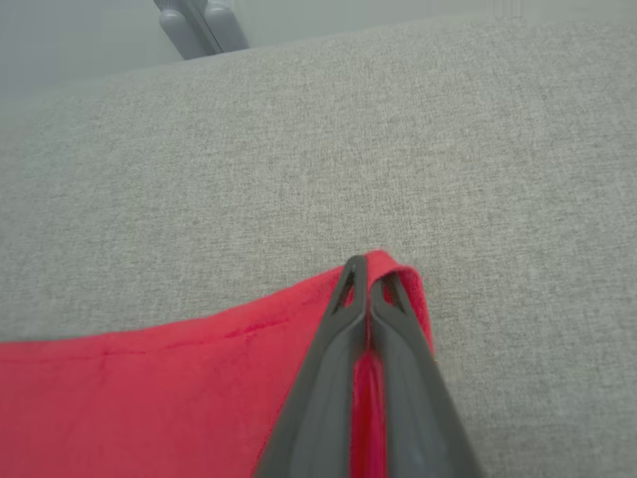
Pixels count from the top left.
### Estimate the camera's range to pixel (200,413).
123 mm

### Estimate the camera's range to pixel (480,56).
175 mm

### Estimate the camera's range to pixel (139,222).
170 mm

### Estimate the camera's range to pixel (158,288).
154 mm

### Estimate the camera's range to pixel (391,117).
166 mm

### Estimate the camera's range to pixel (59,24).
492 mm

